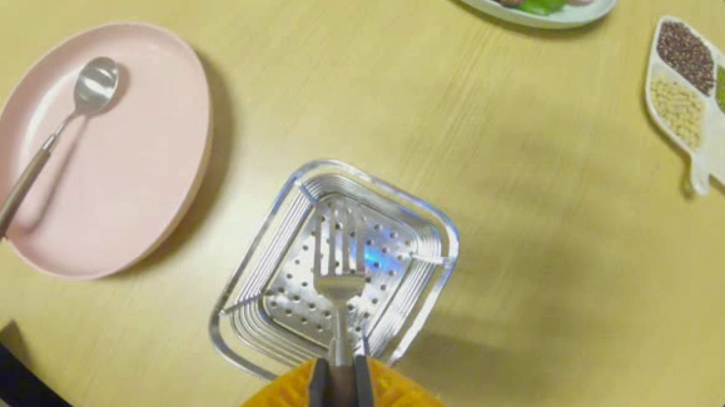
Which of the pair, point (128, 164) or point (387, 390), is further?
point (128, 164)

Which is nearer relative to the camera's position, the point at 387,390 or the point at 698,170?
the point at 387,390

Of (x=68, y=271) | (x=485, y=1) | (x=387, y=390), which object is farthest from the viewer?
(x=485, y=1)

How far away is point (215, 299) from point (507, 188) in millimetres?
213

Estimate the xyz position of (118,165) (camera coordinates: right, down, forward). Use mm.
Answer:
(-180, -32, 264)

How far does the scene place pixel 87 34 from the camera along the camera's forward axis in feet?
0.793

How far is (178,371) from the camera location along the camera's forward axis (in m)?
0.247

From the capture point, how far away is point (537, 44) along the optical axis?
0.281 meters

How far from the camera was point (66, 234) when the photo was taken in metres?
0.253

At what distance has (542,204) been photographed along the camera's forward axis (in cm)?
26.2

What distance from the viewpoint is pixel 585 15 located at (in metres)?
0.268

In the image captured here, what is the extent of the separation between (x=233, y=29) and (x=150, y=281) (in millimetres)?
227

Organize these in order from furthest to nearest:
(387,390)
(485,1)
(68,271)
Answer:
1. (485,1)
2. (68,271)
3. (387,390)

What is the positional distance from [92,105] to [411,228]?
0.858 ft

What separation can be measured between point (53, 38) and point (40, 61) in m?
0.088

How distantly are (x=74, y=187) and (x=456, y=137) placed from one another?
0.948 ft

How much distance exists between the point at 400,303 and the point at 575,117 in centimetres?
20.0

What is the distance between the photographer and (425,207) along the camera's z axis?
0.248 meters

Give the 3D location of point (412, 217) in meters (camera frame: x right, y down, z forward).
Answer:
(0.031, 0.010, 0.252)

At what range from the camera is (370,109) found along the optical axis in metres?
0.274

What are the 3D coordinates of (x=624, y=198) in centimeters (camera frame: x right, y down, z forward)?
(19.5, -0.4, 26.2)

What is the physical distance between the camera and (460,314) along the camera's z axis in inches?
9.95
